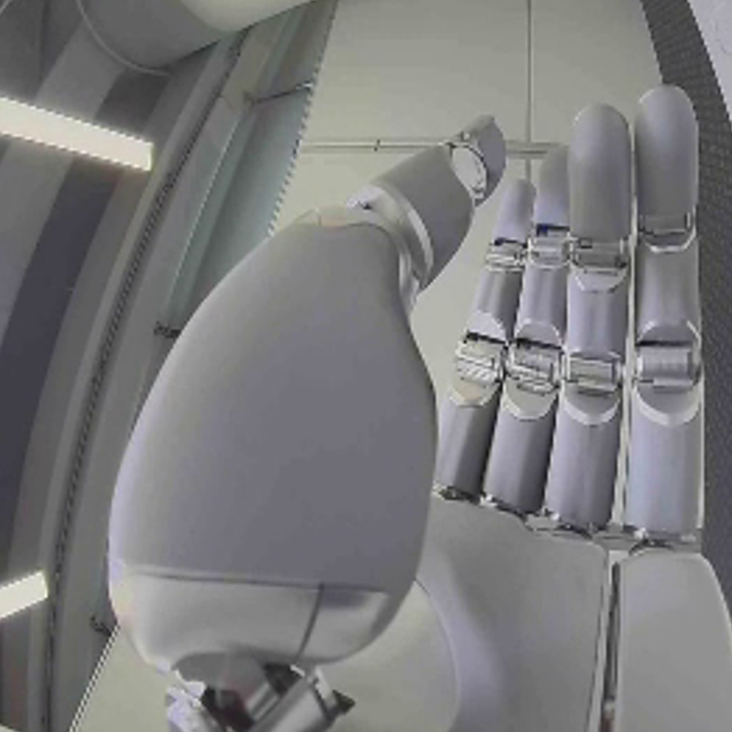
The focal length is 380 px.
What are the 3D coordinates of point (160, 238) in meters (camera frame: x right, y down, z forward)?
(-0.860, -0.389, 1.421)

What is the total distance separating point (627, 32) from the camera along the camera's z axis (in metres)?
0.89

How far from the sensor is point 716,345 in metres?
0.24

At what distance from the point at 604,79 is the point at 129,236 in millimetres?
1742

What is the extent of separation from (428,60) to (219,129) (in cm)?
110.5

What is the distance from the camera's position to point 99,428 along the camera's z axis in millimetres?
1185

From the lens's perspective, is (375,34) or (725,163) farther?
(375,34)

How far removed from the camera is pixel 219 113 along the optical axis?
1.67 metres

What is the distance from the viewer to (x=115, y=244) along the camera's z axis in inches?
49.28

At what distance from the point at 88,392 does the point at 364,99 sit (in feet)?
4.26

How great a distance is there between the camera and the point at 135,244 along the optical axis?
1304mm

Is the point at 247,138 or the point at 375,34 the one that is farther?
the point at 247,138

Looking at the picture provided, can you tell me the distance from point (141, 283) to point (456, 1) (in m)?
1.54

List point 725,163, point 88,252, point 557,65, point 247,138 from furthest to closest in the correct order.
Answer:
1. point 247,138
2. point 88,252
3. point 557,65
4. point 725,163

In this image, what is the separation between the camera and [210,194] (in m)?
1.70

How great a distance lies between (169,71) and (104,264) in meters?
1.01

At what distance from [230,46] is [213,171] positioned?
59.2 centimetres

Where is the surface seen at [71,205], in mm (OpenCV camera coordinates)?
(-1187, -447, 1210)

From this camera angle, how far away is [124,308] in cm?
130.3

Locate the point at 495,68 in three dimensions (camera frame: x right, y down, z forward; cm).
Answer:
(43.1, -79.6, 105.8)

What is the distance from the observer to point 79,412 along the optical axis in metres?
1.12

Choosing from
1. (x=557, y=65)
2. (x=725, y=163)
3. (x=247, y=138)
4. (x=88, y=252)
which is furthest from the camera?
(x=247, y=138)
